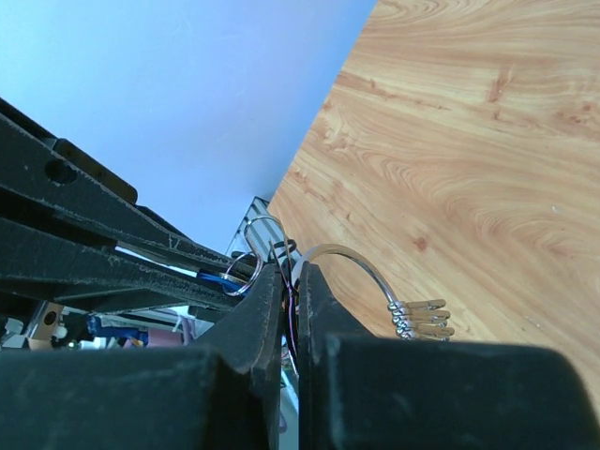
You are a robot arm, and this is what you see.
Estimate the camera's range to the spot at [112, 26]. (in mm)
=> 568mm.
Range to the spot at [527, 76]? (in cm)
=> 37.1cm.
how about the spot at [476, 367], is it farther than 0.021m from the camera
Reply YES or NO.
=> YES.
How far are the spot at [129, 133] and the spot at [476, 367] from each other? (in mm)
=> 689mm.
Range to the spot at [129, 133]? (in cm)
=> 63.8cm.
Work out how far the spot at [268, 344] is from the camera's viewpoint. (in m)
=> 0.075m.
